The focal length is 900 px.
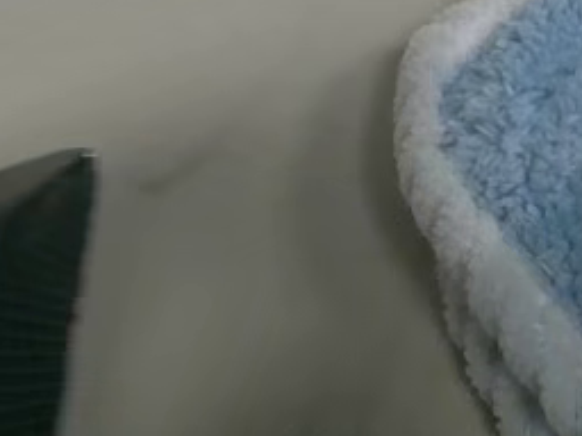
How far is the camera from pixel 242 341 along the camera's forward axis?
0.361 ft

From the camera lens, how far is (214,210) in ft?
0.391

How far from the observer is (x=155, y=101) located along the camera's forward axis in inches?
5.15

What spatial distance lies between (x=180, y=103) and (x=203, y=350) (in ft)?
0.126

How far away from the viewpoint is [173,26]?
0.450 feet

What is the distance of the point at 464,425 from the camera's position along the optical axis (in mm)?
104

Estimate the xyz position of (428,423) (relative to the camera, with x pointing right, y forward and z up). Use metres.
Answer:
(0.016, 0.105, -0.023)

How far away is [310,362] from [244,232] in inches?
0.74

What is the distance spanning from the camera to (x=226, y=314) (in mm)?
112

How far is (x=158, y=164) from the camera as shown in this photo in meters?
0.125

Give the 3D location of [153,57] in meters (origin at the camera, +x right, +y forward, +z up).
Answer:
(-0.021, 0.135, 0.024)

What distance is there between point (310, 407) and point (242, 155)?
0.035 m

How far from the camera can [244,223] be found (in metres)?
0.117

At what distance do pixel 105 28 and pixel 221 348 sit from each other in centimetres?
5.8

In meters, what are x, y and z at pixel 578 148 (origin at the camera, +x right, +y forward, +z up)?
(0.033, 0.104, 0.008)

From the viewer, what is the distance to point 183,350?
0.361 feet
